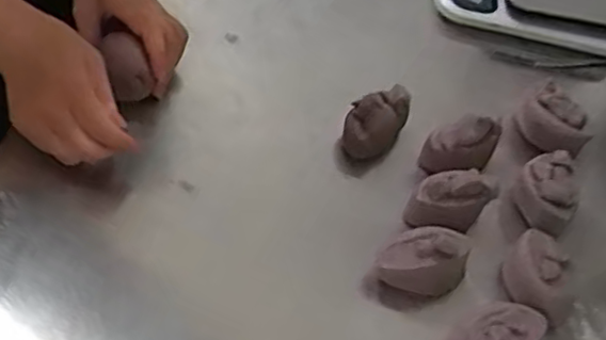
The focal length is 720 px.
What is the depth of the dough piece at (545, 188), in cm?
58.7
